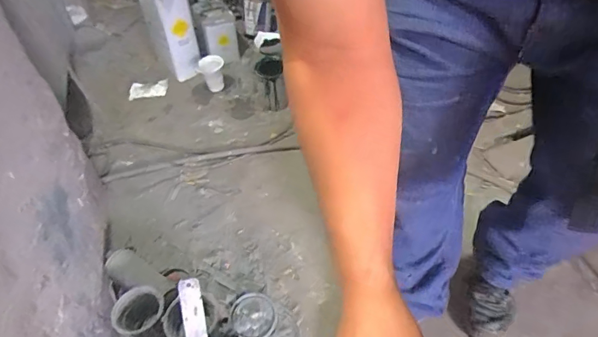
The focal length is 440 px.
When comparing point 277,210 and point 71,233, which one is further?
point 277,210

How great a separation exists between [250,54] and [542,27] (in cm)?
131.6

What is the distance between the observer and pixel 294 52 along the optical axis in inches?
13.89

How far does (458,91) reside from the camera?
520 mm

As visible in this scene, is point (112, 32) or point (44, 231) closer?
point (44, 231)

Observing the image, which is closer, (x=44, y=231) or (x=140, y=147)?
(x=44, y=231)

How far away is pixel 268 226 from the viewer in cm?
108.1

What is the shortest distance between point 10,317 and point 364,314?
0.451 m

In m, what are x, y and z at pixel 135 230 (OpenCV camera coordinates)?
(-0.415, 0.158, 1.110)

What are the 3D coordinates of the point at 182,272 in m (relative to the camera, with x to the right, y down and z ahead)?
(-0.265, 0.238, 0.996)

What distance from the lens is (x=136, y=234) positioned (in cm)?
110.6

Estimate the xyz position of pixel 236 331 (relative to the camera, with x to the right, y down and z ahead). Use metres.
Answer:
(-0.125, 0.328, 0.877)

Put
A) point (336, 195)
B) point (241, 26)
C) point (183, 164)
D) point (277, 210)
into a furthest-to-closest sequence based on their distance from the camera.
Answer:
point (241, 26)
point (183, 164)
point (277, 210)
point (336, 195)

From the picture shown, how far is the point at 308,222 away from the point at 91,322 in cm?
50.2

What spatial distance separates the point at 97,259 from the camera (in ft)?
3.068

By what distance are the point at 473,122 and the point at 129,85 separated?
136.9 centimetres

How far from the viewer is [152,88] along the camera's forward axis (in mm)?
1575

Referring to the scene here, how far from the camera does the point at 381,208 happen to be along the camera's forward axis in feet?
1.179

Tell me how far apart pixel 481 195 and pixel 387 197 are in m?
0.866

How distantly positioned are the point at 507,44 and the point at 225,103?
1127mm

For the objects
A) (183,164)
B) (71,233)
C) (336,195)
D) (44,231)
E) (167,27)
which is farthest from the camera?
(167,27)

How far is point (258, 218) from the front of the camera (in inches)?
43.64

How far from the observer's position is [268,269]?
994 millimetres
